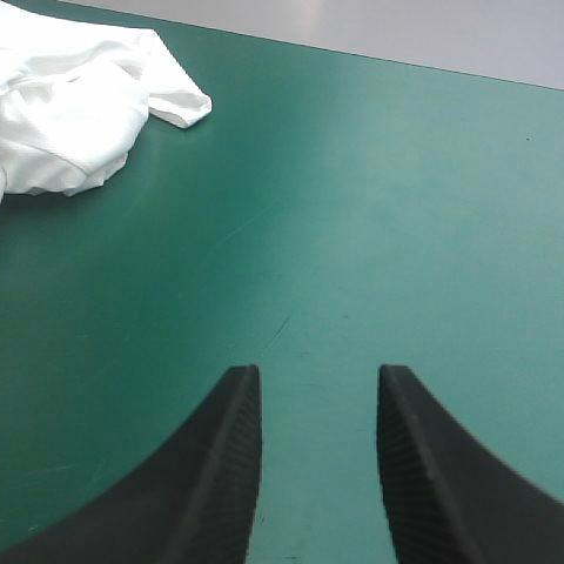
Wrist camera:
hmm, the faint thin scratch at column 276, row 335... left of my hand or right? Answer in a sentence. It's left for the faint thin scratch at column 276, row 335.
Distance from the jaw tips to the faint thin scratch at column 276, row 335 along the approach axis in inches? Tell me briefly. Something like 7.8 in.
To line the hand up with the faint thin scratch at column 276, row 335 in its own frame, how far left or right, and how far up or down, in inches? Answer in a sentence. Go 0.8 in left and 3.6 in down.
